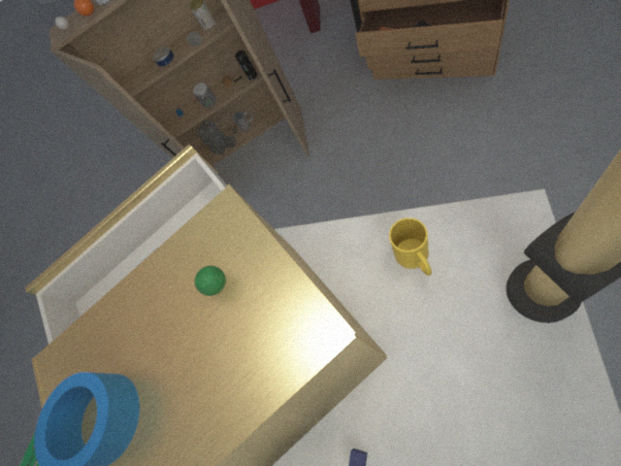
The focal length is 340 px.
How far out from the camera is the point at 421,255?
60.0 centimetres

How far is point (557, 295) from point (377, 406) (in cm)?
34.2

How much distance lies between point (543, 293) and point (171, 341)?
1.790 feet

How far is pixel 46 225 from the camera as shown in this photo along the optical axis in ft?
7.229

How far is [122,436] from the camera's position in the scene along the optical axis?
15.83 inches

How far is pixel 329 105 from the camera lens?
1.830 metres

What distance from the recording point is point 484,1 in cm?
143.1

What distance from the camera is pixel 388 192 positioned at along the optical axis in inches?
59.25

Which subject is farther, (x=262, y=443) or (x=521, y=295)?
(x=521, y=295)

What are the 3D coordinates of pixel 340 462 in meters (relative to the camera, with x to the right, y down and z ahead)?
(0.051, 0.398, 0.588)

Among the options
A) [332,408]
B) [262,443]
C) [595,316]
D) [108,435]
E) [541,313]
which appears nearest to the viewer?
[108,435]

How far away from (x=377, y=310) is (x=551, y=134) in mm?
1229

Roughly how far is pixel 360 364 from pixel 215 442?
0.223 metres

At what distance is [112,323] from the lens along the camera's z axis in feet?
1.633

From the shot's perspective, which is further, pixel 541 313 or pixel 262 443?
pixel 541 313

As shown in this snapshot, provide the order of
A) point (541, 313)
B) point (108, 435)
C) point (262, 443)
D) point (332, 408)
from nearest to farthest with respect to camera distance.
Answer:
point (108, 435) < point (262, 443) < point (541, 313) < point (332, 408)

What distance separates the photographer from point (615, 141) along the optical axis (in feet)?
4.216

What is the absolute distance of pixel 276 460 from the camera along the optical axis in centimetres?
61.0

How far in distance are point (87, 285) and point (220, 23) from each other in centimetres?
125.9

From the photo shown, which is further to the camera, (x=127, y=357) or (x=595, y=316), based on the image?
(x=595, y=316)

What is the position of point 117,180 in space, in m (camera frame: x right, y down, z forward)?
(-1.222, -0.336, 2.155)

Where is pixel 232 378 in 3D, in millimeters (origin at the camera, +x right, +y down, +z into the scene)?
(-93, 174, 406)

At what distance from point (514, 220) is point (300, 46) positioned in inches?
74.83
